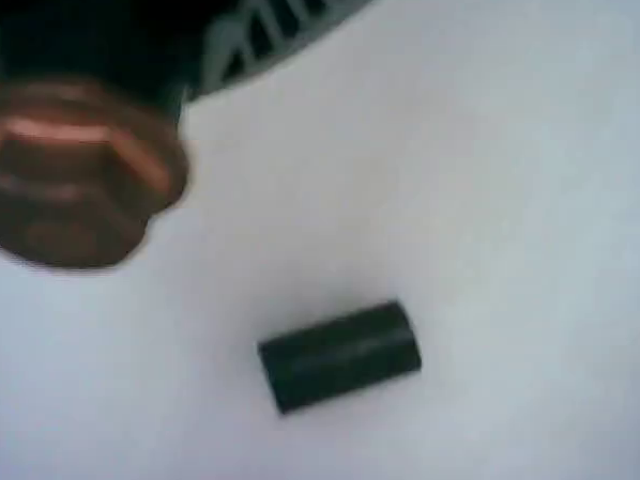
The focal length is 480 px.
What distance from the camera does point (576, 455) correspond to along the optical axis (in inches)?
9.19

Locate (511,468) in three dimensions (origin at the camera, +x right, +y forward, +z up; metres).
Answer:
(0.089, 0.231, -0.107)

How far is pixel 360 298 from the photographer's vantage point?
0.255 meters

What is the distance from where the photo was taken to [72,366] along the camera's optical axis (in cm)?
24.8

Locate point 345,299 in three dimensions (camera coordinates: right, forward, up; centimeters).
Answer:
(1.3, 25.5, -3.1)

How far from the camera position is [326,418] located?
0.784ft

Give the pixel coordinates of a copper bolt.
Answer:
[78,173]

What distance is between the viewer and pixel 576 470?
232mm

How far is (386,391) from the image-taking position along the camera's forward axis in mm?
241

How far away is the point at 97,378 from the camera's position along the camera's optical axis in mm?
246

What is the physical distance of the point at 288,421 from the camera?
0.784 ft
